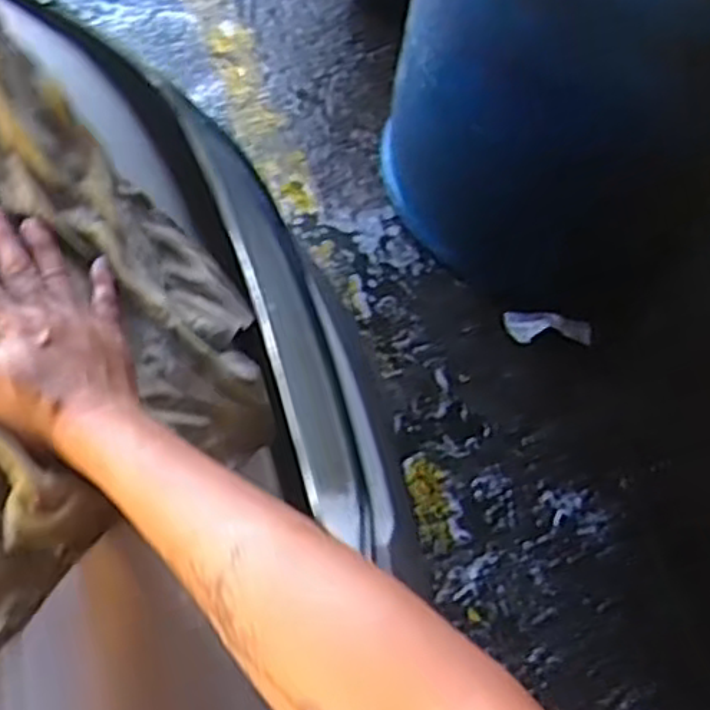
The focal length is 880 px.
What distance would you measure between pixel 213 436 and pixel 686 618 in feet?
3.529

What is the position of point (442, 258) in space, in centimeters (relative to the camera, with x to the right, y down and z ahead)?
(14.7, -16.8, 159.5)

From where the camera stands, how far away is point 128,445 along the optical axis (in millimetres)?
460

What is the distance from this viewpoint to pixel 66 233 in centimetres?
58.1

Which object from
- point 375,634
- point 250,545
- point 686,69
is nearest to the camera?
point 375,634

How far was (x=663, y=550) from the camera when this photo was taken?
1.421m

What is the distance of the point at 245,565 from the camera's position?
389 millimetres

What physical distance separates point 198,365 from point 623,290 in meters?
1.085

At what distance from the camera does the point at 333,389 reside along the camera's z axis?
0.765 metres

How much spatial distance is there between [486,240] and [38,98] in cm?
106.1

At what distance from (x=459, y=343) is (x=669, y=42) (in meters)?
0.574

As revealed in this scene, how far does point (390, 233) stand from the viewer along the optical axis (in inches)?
63.93

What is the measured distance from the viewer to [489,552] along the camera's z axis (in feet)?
4.542

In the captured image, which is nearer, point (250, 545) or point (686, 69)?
point (250, 545)

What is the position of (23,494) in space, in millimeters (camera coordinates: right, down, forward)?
(-186, 78, 472)

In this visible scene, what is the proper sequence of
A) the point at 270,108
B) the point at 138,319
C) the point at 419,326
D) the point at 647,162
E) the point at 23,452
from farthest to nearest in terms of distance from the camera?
the point at 270,108 → the point at 419,326 → the point at 647,162 → the point at 138,319 → the point at 23,452

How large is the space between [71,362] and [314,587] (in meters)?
0.226

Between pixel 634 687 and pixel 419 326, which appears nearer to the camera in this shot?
pixel 634 687

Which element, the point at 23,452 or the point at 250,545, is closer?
the point at 250,545

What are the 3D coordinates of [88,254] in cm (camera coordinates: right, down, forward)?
(-18.4, -6.9, 59.0)

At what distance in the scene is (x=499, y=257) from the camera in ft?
5.208

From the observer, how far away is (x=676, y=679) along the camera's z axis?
4.680 feet

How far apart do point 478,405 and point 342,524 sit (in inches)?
32.12
